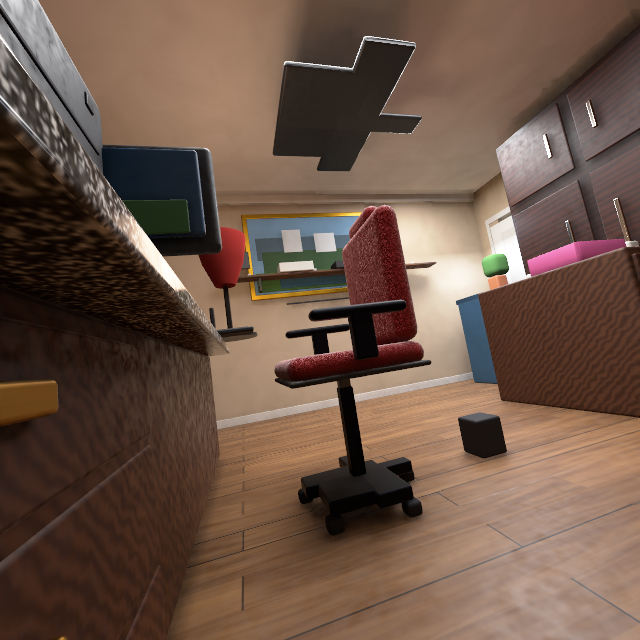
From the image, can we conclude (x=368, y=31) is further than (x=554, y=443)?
Yes

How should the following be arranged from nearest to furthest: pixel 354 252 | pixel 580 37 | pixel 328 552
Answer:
pixel 328 552
pixel 354 252
pixel 580 37

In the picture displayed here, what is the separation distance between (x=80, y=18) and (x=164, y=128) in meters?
0.842

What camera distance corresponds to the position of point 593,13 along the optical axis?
2134 mm

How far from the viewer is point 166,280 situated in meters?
0.435

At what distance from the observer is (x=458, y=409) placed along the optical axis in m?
2.520

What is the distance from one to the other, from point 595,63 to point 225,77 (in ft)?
9.387

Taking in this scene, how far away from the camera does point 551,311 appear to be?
2.080 meters

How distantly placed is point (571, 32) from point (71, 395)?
143.85 inches

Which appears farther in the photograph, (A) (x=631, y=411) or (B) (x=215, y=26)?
(B) (x=215, y=26)

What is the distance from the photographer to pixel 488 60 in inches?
93.63

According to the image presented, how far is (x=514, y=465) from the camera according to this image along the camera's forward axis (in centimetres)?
133.8

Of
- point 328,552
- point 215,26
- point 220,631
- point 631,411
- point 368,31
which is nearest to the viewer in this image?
point 220,631

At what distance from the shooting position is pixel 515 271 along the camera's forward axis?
156.17 inches

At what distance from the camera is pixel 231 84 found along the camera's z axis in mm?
2254

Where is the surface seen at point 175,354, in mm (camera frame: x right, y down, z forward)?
(-522, 125, 1089)

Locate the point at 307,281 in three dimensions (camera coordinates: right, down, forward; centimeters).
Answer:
(-15.3, -47.1, 368.9)

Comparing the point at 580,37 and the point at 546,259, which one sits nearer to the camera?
the point at 546,259

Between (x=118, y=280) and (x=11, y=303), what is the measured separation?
0.332 ft

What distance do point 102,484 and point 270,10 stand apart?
2519 mm

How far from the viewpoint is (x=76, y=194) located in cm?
20.7

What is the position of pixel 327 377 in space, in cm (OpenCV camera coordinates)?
(2.6, 19.6, 102.5)

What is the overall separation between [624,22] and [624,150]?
0.940 meters
